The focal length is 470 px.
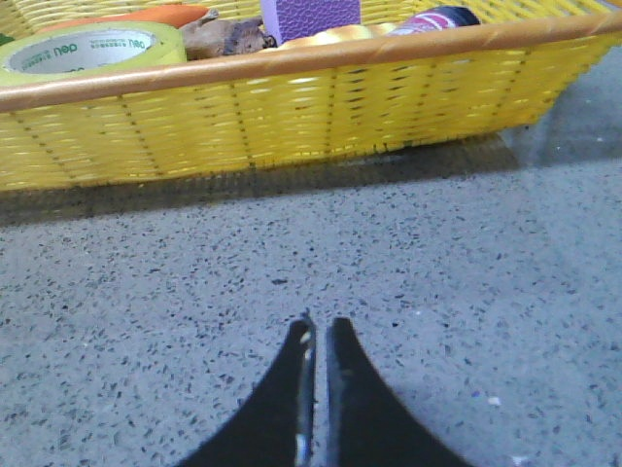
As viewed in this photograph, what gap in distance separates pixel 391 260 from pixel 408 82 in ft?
0.253

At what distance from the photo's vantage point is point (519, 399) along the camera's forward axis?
0.146 m

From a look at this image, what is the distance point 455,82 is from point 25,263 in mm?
205

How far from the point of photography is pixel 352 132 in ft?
0.764

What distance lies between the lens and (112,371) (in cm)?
16.4

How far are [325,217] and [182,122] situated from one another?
7.7 centimetres

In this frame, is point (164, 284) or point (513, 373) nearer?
point (513, 373)

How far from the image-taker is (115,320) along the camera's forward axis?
0.182 m

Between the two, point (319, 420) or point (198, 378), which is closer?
point (319, 420)

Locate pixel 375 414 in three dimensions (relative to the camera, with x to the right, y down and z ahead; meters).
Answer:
(0.009, 0.030, 0.074)

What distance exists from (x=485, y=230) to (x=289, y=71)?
4.21 inches

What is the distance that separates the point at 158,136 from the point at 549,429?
0.616 feet

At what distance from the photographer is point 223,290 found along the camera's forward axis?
0.190 m

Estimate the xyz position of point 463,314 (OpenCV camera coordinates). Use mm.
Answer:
(53, 33, 172)

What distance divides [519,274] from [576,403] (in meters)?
0.054

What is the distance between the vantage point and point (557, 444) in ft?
0.442

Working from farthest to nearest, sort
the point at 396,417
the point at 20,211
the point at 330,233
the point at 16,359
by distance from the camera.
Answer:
the point at 20,211 → the point at 330,233 → the point at 16,359 → the point at 396,417

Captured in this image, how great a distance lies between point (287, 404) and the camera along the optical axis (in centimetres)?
7.8

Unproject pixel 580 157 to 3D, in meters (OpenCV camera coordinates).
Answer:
(0.136, -0.034, 0.246)

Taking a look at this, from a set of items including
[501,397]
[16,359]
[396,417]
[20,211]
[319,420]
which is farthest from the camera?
[20,211]

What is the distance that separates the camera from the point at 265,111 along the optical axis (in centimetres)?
21.1

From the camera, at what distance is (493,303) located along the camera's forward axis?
6.89 inches

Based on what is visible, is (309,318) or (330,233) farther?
(330,233)
